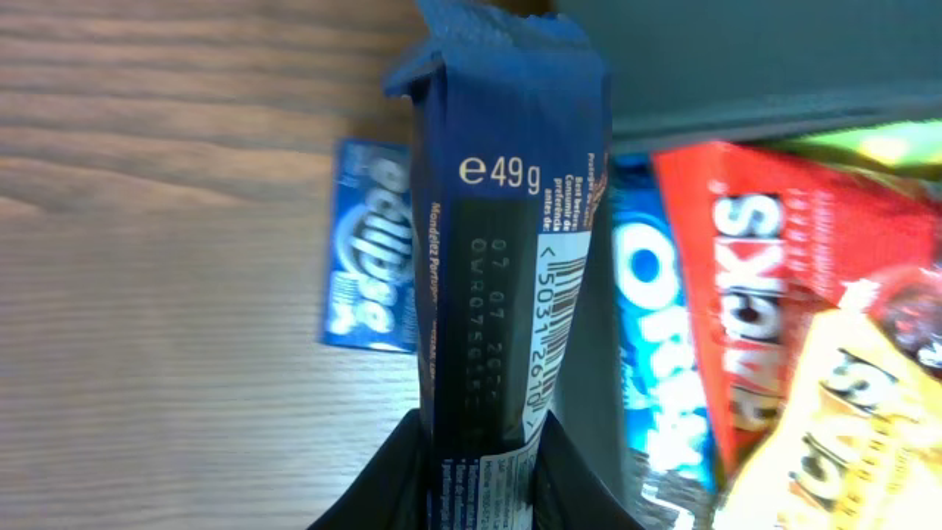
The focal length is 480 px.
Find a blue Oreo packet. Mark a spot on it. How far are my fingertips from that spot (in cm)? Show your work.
Where the fingertips would meet: at (469, 434), depth: about 9.5 cm
Blue Oreo packet: at (371, 289), depth: about 17.4 cm
Forward = object depth - fingertip depth = 17.4 - 9.5 = 7.9 cm
Right of the fingertips: about -3.6 cm
Down from the fingertips: about -2.5 cm
Distance = sqrt(forward^2 + right^2 + down^2) = sqrt(7.9^2 + (-3.6)^2 + (-2.5)^2) = 9.0 cm
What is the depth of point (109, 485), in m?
0.200
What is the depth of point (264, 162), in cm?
18.8
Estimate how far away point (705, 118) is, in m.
0.122
